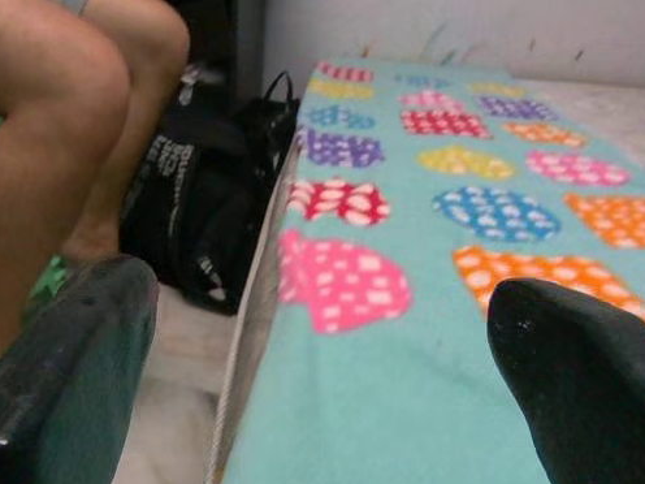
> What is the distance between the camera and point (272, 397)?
around 28.4 centimeters
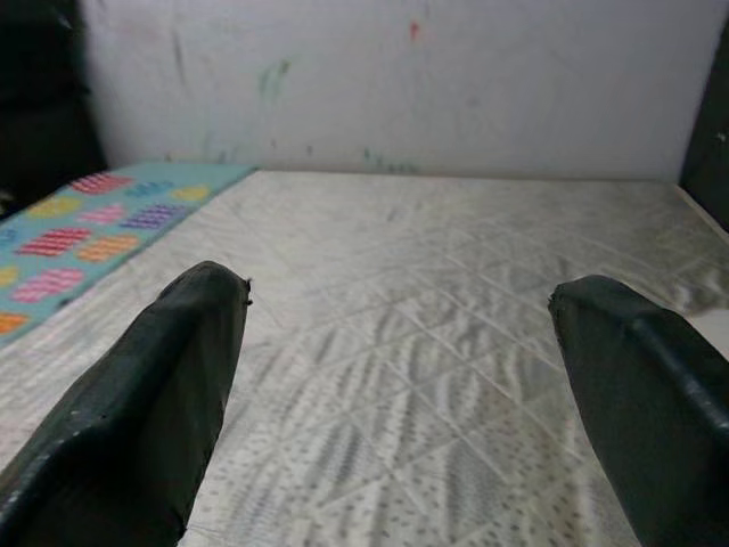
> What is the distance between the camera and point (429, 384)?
around 64.2 centimeters
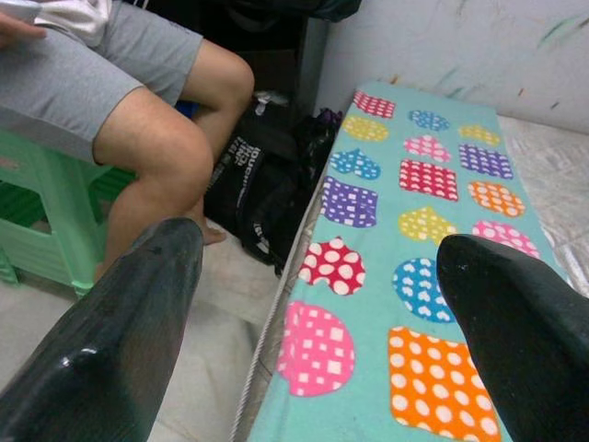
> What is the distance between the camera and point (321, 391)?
around 46.6 centimeters
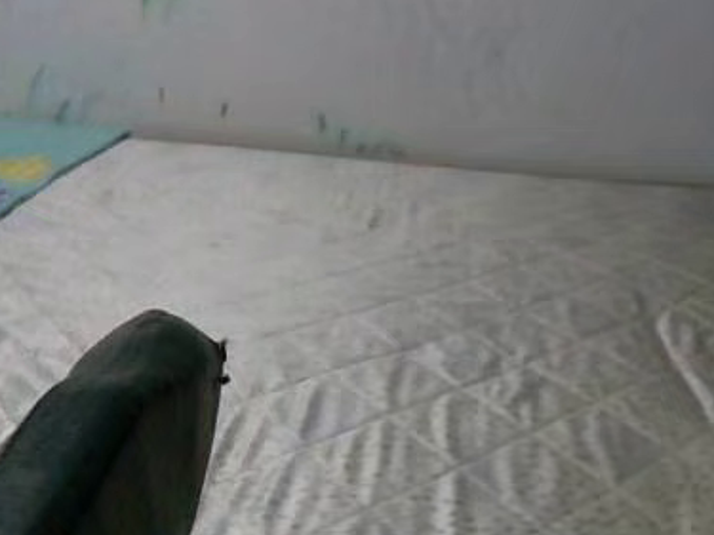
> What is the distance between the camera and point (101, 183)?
around 131.5 centimeters
